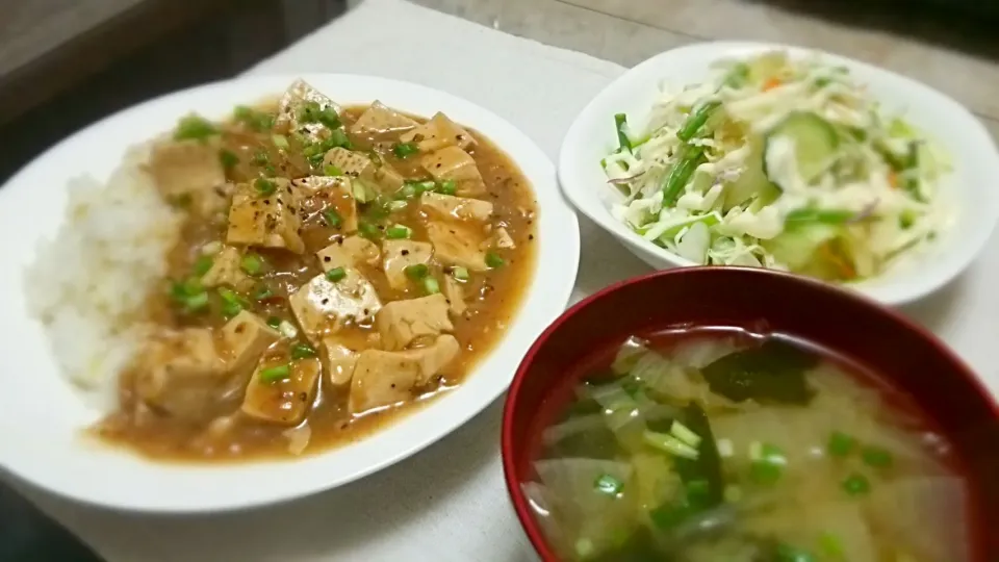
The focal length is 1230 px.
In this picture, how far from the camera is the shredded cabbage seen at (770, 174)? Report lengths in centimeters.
44.5 centimeters.
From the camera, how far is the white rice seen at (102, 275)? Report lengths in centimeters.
I'd estimate 41.4 centimeters.
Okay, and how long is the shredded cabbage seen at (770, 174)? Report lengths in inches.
That's around 5.1 inches.
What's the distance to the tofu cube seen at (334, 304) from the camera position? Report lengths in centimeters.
Roughly 41.7 centimeters from the viewpoint.
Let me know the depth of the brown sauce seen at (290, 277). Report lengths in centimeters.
Around 43.4 centimeters.
